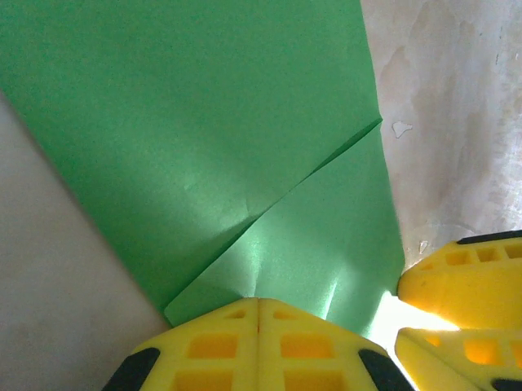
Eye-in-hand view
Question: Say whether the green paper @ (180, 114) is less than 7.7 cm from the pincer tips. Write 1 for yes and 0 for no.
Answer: 1

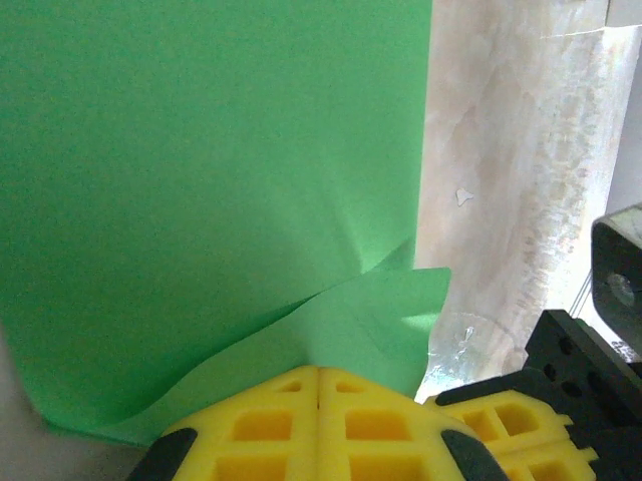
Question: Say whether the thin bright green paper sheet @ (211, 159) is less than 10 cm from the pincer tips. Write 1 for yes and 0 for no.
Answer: 1

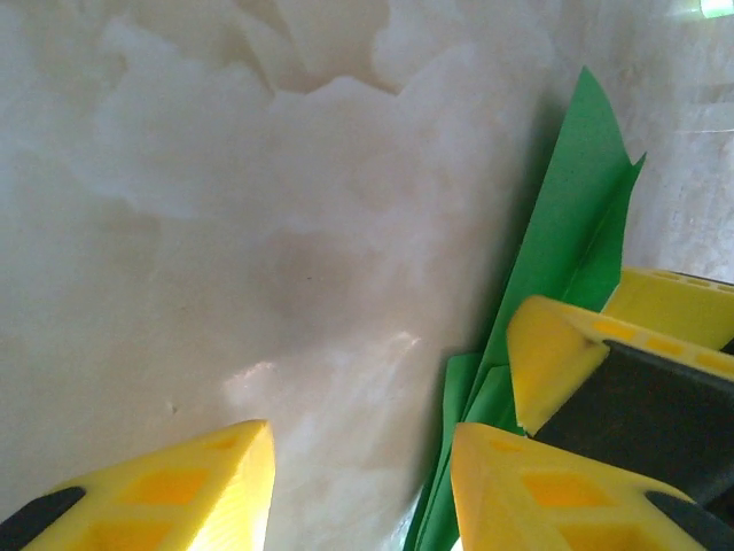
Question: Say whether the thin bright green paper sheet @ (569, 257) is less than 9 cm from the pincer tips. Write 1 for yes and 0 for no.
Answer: 0

